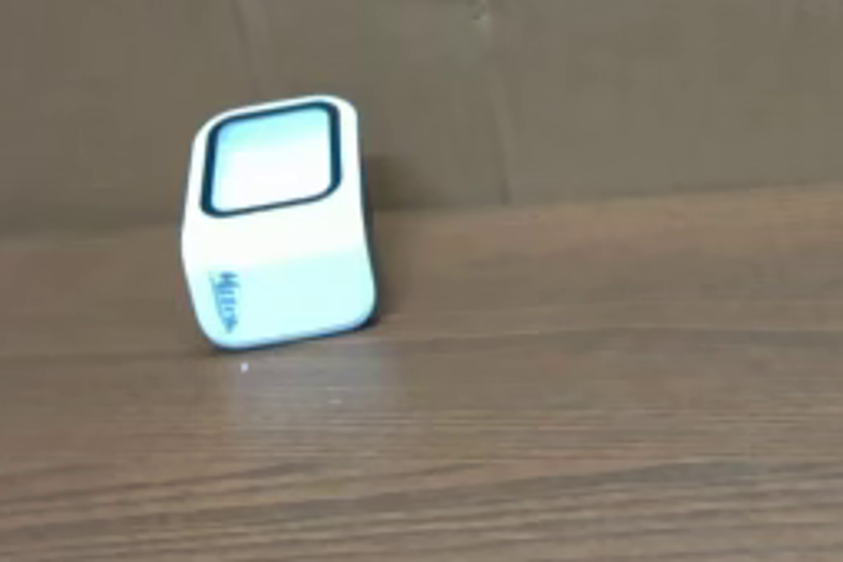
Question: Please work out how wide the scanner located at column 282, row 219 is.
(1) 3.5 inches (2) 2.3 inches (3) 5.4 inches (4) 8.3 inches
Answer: 1

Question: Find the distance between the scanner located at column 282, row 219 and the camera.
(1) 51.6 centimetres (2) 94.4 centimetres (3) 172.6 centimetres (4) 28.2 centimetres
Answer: 1

